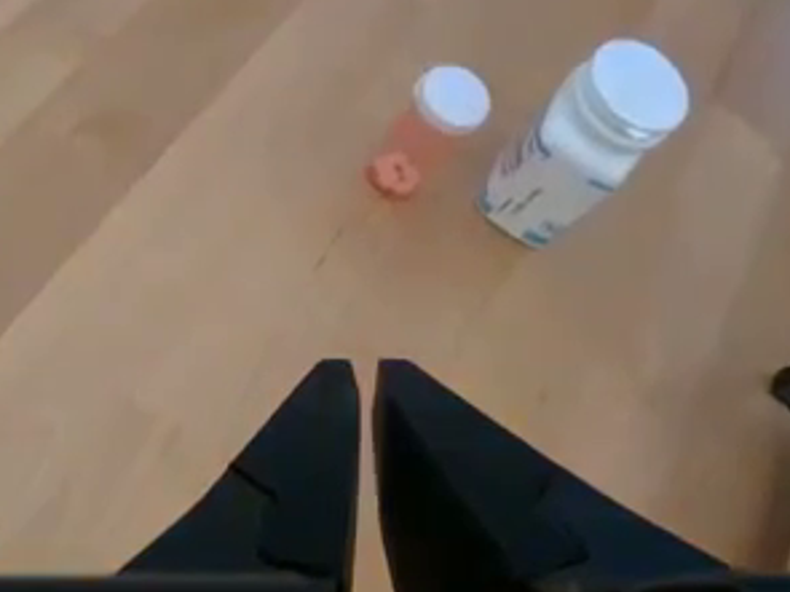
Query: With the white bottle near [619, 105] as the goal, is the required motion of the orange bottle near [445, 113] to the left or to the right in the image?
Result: right
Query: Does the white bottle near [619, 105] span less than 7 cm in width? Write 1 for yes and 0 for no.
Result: 1
